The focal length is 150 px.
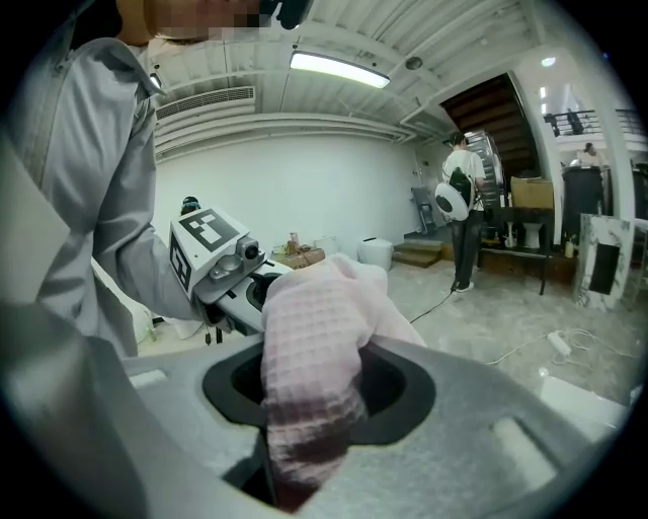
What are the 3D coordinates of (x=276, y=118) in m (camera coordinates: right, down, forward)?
(-0.583, -1.818, 1.570)

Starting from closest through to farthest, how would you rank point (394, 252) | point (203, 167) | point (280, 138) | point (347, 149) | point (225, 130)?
point (225, 130)
point (203, 167)
point (280, 138)
point (347, 149)
point (394, 252)

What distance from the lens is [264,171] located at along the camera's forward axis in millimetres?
2035

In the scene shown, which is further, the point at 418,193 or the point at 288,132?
the point at 418,193

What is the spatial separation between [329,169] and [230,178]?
1553 millimetres

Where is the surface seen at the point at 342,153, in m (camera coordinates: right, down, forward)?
(0.376, -1.795, 2.377)

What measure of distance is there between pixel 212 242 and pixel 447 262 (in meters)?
2.905

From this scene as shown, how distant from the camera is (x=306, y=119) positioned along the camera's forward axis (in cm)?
175.4

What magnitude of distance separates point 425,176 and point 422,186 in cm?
31.5

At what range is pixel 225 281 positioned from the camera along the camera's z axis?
0.150 metres

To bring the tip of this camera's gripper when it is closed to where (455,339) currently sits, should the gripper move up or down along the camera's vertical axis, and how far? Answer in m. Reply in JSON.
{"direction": "down", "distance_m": 0.543}

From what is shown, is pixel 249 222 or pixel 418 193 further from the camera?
pixel 418 193

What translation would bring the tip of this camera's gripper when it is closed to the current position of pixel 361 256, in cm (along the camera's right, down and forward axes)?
(70.6, -3.9, 246.8)

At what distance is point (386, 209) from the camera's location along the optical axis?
282.7 cm

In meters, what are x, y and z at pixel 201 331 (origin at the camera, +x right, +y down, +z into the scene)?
(-1.469, 0.936, 1.492)

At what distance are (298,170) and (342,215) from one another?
1019 mm

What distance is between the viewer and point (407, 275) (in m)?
2.035

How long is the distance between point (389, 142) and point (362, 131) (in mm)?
813

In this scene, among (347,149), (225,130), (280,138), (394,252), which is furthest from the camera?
(394,252)

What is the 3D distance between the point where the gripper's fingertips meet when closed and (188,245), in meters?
0.143

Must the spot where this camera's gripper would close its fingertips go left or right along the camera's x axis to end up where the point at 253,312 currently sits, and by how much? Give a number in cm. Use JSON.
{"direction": "left", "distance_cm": 5.7}

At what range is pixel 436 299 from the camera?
4.316 feet

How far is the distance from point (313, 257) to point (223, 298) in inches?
60.22

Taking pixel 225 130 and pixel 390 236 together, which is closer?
pixel 225 130

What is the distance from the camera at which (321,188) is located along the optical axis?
7.691 ft

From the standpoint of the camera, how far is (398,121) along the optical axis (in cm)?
217.8

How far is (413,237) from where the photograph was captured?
2964 mm
